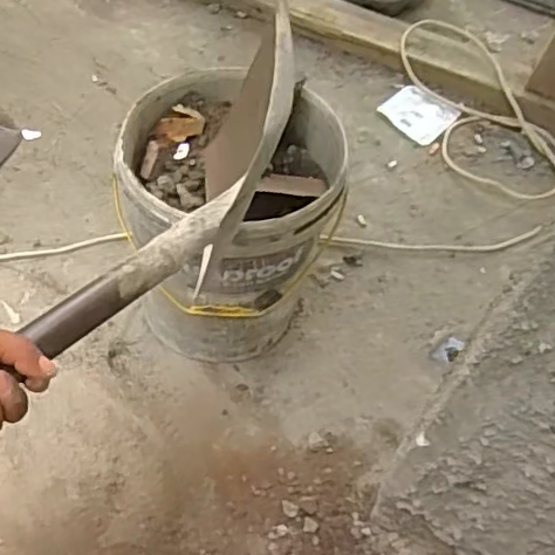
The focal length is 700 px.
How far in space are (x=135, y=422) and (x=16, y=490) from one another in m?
0.20

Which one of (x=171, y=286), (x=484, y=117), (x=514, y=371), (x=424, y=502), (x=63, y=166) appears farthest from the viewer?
(x=484, y=117)

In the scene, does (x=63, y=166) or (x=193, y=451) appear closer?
(x=193, y=451)

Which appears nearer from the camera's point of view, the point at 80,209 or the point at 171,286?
the point at 171,286

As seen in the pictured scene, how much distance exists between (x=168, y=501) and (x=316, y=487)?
0.712 feet

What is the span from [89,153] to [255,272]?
0.63m

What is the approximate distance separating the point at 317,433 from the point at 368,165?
57.5 cm

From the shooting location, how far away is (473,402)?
635 millimetres

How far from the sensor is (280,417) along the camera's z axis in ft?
3.62

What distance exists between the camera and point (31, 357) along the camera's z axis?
467mm

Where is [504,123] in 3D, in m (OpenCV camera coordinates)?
(0.449, -0.313, 1.523)

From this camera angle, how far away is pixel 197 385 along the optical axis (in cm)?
111.5

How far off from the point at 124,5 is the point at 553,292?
1.44 m

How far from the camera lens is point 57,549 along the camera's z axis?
0.92 meters

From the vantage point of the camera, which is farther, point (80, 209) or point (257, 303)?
point (80, 209)

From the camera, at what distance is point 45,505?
0.95 metres

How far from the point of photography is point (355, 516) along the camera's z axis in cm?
96.4

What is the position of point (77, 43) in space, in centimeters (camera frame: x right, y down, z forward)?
(-46.8, -54.8, 157.8)

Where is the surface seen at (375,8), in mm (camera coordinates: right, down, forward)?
(216, -621, 1679)

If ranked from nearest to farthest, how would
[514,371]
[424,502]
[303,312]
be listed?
[514,371] < [424,502] < [303,312]

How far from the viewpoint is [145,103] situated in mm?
965

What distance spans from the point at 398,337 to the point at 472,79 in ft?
2.15

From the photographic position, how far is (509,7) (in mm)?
1790
